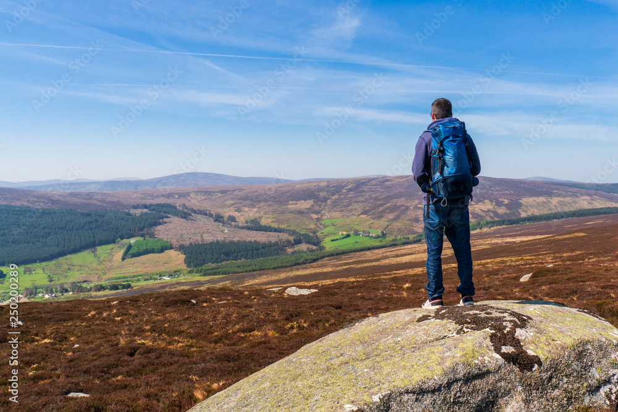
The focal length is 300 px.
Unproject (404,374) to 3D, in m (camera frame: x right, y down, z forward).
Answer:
(1.54, 2.72, 4.87)

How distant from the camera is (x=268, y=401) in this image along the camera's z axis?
206 inches

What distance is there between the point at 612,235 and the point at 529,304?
3258 inches

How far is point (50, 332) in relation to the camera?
19.8 metres

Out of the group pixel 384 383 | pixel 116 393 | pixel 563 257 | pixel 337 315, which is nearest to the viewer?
pixel 384 383

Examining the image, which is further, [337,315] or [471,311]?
[337,315]

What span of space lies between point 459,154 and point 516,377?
427 centimetres

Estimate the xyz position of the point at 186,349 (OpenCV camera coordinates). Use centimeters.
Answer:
(-634, 745, 1566)

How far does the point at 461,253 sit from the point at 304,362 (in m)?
4.59

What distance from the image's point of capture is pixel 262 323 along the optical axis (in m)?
19.4

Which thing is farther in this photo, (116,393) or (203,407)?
(116,393)

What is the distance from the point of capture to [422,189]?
7.18 m

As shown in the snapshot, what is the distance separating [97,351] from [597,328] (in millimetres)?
19706

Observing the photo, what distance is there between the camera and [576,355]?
5062mm

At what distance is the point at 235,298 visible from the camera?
31.6 metres

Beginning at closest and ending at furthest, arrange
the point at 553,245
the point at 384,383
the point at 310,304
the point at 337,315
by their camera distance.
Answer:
the point at 384,383 < the point at 337,315 < the point at 310,304 < the point at 553,245

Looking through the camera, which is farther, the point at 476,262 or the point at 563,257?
the point at 476,262

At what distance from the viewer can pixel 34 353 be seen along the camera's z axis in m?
15.3

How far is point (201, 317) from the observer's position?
22422mm

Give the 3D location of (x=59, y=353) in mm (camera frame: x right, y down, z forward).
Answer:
(-12867, 7621, 15547)

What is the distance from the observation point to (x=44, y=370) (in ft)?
42.8

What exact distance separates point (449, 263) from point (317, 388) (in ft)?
218

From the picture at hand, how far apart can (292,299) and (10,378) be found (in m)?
19.9
